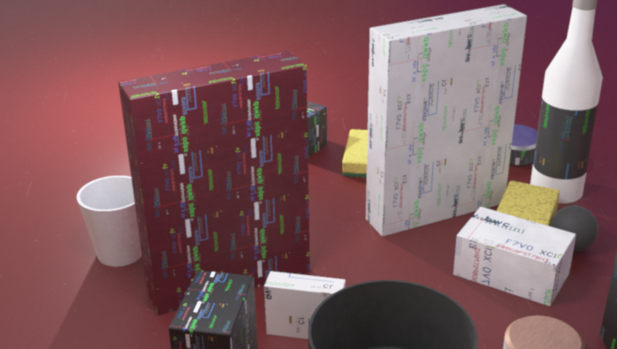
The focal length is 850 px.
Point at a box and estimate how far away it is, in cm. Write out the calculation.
Location: (441, 115)
Opposite edges: (443, 219), (448, 14)
Size in pixels = √((448 - 443)² + (219 - 14)²) = 205 px
Physical size ≈ 28.9 cm
Distance from the camera = focal length · physical size / size in pixels = 850 · 28.9 / 205 = 119.8 cm
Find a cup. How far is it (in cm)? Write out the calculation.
Location: (111, 224)
Opposite edges: (102, 177), (114, 266)
Size in pixels = √((114 - 102)² + (266 - 177)²) = 90 px
Physical size ≈ 11.9 cm
Distance from the camera = focal length · physical size / size in pixels = 850 · 11.9 / 90 = 112.4 cm
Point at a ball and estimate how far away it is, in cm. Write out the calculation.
Location: (577, 225)
Opposite edges: (561, 209), (592, 242)
Size in pixels = √((592 - 561)² + (242 - 209)²) = 45 px
Physical size ≈ 5.8 cm
Distance from the camera = focal length · physical size / size in pixels = 850 · 5.8 / 45 = 109.6 cm
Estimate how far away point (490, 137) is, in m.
1.169
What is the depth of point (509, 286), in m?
1.054
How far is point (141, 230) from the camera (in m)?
1.004
